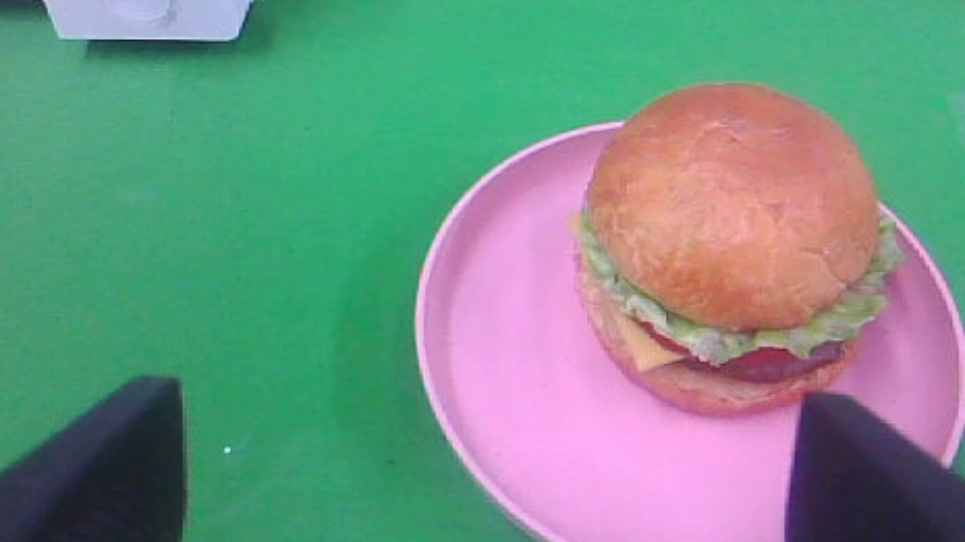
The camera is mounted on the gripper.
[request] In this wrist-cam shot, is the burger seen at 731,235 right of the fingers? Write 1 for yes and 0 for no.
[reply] 1
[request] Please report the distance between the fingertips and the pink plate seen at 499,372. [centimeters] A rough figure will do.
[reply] Roughly 28 centimeters
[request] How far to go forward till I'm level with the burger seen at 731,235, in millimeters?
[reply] Roughly 193 millimeters
